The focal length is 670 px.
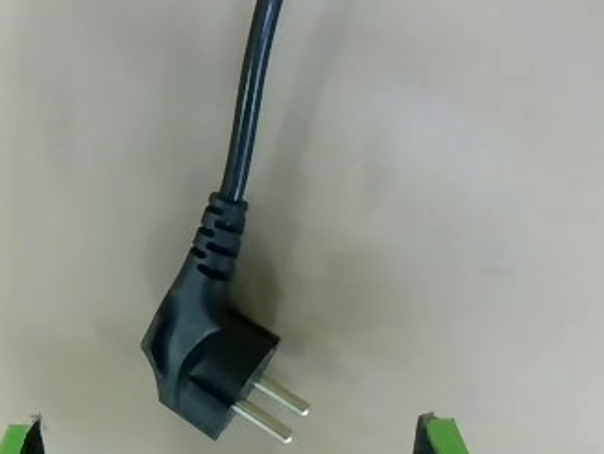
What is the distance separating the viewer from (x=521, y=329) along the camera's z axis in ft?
0.69

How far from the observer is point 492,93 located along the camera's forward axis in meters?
0.19

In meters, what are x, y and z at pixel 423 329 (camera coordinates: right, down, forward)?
(0.039, 0.032, 0.209)

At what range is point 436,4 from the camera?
18.9 cm

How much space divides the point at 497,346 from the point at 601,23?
0.11 meters

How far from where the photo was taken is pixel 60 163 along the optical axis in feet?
0.64

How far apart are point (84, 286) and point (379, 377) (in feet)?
0.33

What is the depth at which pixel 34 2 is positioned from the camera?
18.6 centimetres

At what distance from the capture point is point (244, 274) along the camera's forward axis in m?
0.20

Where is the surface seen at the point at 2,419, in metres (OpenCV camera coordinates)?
(-0.105, 0.069, 0.214)

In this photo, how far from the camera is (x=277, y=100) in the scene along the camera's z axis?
0.635 feet

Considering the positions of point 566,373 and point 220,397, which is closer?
point 220,397

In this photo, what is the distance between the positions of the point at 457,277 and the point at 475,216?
2.0cm

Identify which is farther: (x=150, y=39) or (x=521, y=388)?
(x=521, y=388)

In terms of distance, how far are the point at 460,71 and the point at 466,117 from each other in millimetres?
14

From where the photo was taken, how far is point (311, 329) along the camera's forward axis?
208mm

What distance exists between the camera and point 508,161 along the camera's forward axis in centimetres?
19.8

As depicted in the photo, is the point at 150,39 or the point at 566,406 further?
the point at 566,406

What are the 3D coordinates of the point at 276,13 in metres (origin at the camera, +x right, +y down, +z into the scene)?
(-0.006, -0.058, 0.176)

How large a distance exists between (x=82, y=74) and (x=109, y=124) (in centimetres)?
1.8

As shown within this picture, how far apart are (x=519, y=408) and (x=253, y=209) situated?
0.11 metres
